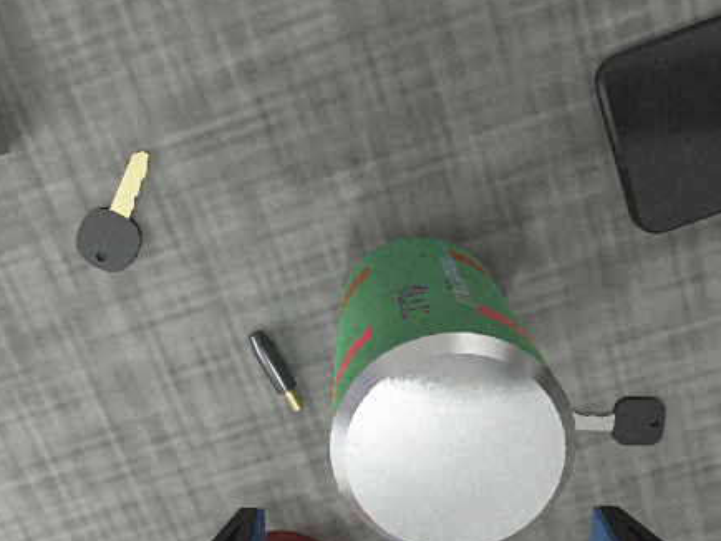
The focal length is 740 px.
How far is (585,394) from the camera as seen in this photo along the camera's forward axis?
0.321 metres

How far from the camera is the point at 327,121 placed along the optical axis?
0.290 m

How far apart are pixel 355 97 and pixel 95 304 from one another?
5.47 inches

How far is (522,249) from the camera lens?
11.98 inches

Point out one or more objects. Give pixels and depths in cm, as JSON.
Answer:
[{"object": "key", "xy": [629, 420], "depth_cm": 32.1}, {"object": "plug", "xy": [275, 369], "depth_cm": 30.8}, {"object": "can", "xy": [443, 404], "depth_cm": 18.9}]

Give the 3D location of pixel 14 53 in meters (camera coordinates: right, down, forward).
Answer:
(-0.133, -0.083, 0.283)

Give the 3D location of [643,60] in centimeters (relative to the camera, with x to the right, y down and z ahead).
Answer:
(10.6, -7.8, 27.7)

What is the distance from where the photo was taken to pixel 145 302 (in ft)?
1.015

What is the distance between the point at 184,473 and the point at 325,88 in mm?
181

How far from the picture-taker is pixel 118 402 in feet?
1.054

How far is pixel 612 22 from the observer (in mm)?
281

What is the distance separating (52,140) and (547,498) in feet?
0.744

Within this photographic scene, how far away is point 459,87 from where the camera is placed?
287 millimetres

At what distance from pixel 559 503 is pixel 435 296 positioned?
0.167 meters

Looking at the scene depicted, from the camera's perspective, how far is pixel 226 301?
1.015 ft
